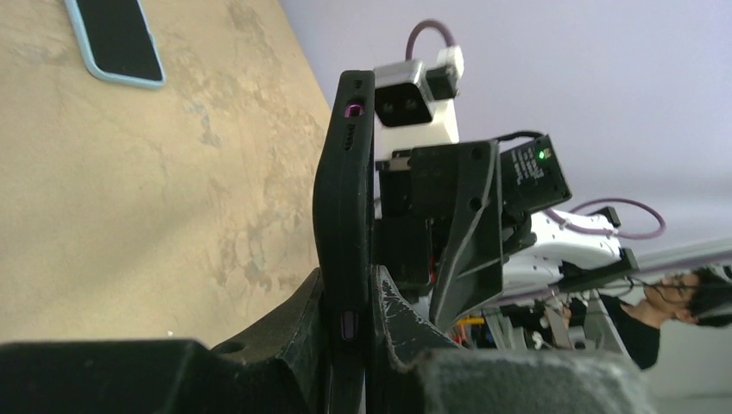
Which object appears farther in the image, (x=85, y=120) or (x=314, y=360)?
(x=85, y=120)

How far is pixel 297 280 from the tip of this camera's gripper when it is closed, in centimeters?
38.3

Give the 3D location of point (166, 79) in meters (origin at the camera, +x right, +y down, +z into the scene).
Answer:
(-0.230, -0.147, 0.413)

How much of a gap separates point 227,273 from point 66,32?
0.884 feet

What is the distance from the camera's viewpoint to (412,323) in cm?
8.6

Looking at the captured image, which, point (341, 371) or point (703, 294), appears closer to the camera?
point (341, 371)

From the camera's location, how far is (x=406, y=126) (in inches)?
10.77

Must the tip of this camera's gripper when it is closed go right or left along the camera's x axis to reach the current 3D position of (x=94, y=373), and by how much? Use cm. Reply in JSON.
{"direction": "left", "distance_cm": 1.6}

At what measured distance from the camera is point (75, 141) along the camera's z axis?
30.9 centimetres

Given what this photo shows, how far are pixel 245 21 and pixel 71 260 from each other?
45.7cm

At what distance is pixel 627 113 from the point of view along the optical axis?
632 millimetres

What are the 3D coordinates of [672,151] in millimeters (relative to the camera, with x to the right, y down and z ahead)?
(522, -103, 637)

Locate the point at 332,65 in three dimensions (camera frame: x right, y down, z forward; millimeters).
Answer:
(-79, -295, 754)

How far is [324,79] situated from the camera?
2.527 ft

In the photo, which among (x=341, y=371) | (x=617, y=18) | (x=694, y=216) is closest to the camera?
(x=341, y=371)

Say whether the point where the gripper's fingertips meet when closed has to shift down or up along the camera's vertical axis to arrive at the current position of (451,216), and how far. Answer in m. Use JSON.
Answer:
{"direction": "up", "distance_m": 0.021}

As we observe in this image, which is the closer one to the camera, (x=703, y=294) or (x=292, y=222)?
(x=292, y=222)

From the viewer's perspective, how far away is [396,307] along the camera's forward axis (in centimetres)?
9.7

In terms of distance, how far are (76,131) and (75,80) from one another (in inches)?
1.99

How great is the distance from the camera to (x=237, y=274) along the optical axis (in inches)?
16.61

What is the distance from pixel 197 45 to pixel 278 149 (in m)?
0.17

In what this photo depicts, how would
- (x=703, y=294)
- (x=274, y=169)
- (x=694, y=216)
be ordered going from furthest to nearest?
(x=703, y=294)
(x=694, y=216)
(x=274, y=169)

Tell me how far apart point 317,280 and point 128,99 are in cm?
35.6

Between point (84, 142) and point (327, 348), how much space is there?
0.33m

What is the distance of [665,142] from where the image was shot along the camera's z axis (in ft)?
2.08

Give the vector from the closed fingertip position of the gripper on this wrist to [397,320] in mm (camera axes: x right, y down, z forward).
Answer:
(14, 1, -60)

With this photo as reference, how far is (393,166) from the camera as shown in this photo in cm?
27.5
